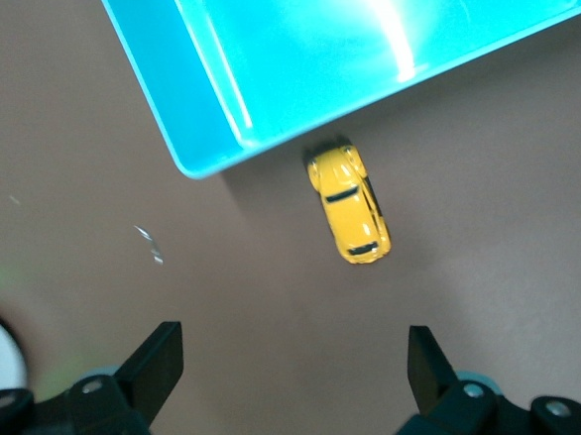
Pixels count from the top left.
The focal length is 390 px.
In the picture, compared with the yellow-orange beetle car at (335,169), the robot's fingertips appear lower.
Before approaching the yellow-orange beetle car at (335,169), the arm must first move 23 millimeters to the right and 74 millimeters up.
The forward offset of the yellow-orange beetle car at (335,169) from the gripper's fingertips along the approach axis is 165 millimeters.
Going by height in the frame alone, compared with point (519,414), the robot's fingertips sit higher.
